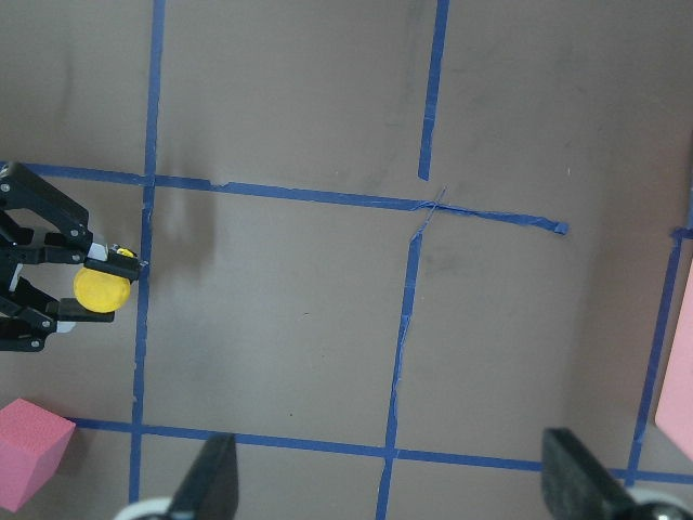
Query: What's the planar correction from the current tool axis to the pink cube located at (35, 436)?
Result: left 0.290 m / down 0.124 m
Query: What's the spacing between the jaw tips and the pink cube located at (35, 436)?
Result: ~0.412 m
